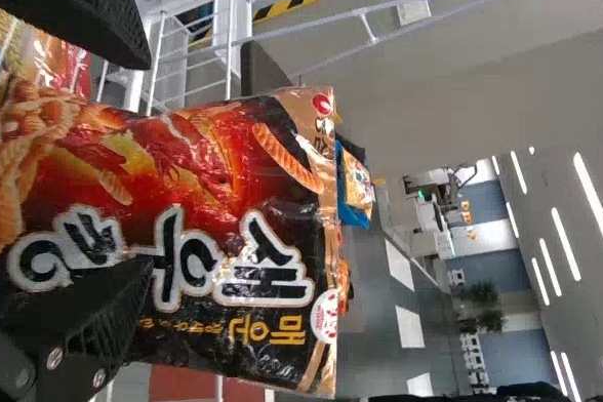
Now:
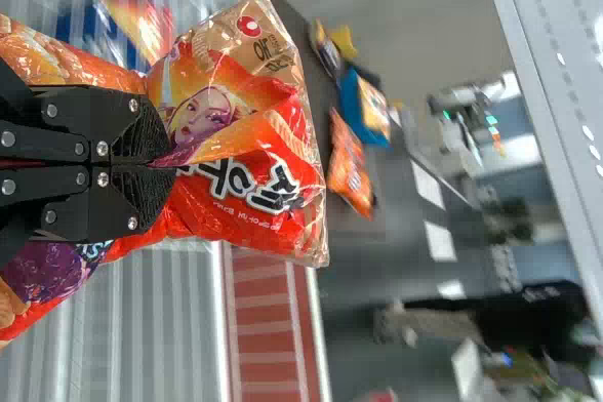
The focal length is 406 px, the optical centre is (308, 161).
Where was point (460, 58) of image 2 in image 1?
[449, 138]
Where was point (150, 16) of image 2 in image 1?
hidden
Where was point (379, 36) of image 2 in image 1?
[366, 107]
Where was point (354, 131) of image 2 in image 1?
hidden
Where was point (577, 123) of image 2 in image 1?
out of view
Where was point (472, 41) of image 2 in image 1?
[462, 121]
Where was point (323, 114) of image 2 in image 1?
hidden
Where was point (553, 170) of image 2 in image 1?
out of view
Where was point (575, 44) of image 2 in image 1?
out of view
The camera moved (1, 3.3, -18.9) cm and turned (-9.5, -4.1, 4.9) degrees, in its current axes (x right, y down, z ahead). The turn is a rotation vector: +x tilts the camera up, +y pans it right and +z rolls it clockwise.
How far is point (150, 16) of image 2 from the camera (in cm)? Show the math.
In image 1: hidden, so can't triangulate
Estimated depth: about 48.1 cm
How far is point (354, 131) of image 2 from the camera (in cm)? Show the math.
In image 1: hidden, so can't triangulate
Estimated depth: about 143.8 cm
